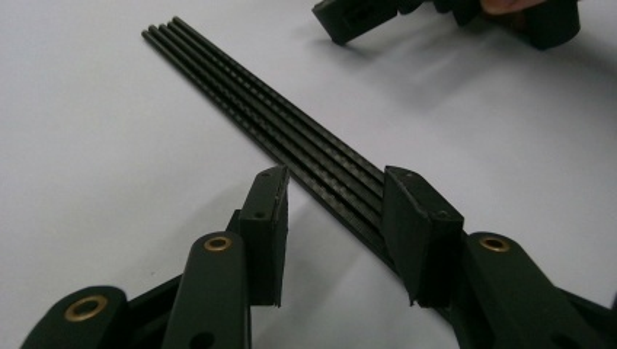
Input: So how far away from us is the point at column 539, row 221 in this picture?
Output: 13.3 centimeters
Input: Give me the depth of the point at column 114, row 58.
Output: 15.8 centimeters
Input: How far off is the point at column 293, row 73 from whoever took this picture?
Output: 16.5 centimeters
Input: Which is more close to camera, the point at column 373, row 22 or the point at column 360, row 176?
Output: the point at column 360, row 176
